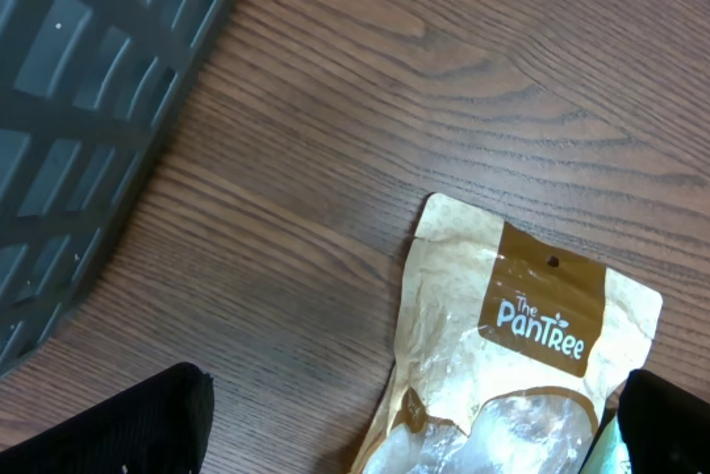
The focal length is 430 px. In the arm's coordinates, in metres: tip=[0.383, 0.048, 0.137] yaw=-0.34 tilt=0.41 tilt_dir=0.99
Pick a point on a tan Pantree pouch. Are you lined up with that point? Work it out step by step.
Tan Pantree pouch: at (527, 323)
Spot straight below the gripper: (380, 283)
Error right in the picture ~ 0.073 m
Error up in the picture ~ -0.014 m
Picture right, in the arm's axes = (cos(yaw), sin(yaw)) = (cos(-0.34), sin(-0.34)) = (0.943, -0.333)
Picture up, in the arm's axes = (-sin(yaw), cos(yaw)) = (0.333, 0.943)
Move = error right * picture right + error up * picture up = 0.073 * (0.943, -0.333) + (-0.014) * (0.333, 0.943) = (0.064, -0.038) m
New position = tip + move = (0.383, 0.048) + (0.064, -0.038) = (0.447, 0.010) m
Length of the move = sqrt(0.064**2 + (-0.038)**2) = 0.074 m
Lined up (within 0.02 m)? 0.074 >= 0.02, so no
